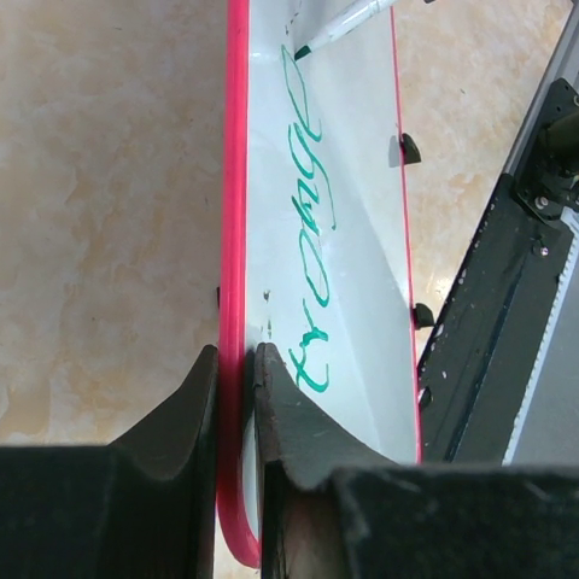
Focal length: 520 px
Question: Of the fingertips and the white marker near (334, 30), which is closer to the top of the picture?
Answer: The white marker near (334, 30) is closer to the top edge than the fingertips.

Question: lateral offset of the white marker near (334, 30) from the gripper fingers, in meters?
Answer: 0.037 m right or so.

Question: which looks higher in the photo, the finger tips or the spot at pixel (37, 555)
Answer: In the photo, the finger tips appear higher than the spot at pixel (37, 555).

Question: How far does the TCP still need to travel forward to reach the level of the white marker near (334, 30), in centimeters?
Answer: Something like 12.5 cm.

